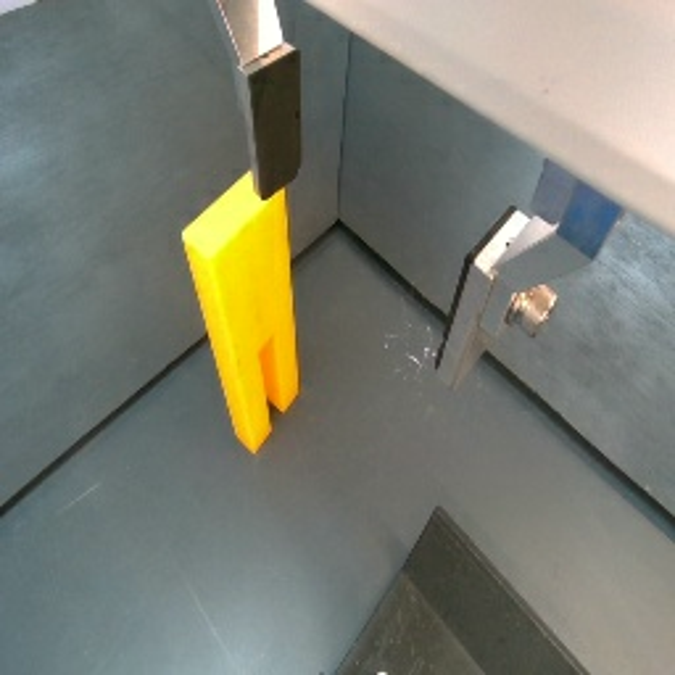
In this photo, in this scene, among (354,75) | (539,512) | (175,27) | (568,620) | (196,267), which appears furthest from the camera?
(354,75)

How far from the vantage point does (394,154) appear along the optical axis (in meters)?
0.383

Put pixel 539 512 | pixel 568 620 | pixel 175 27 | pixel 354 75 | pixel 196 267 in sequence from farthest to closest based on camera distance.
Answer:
pixel 354 75 > pixel 175 27 > pixel 539 512 > pixel 568 620 > pixel 196 267

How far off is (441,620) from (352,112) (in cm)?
34.0

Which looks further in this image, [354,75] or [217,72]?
[354,75]

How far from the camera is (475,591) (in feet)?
0.778

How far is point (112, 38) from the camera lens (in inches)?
11.81

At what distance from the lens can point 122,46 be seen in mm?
304

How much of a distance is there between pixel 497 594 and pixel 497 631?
0.052ft

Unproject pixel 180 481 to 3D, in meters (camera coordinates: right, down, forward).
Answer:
(-0.107, 0.076, 0.295)

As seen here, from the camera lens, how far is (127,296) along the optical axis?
0.313 metres

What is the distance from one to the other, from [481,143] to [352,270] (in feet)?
0.452

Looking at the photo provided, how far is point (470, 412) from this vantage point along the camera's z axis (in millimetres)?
322

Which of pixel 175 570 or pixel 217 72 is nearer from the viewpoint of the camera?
pixel 175 570

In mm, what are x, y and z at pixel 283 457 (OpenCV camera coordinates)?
(-34, 65, 304)

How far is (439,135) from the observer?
0.362 metres

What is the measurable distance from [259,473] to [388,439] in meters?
0.097

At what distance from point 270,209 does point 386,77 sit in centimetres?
24.0

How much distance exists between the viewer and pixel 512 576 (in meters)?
0.267

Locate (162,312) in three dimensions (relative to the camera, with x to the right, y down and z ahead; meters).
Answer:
(-0.133, -0.017, 0.326)

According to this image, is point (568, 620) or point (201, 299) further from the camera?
point (568, 620)

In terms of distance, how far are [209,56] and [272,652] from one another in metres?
0.334

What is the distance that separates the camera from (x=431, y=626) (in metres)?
0.247
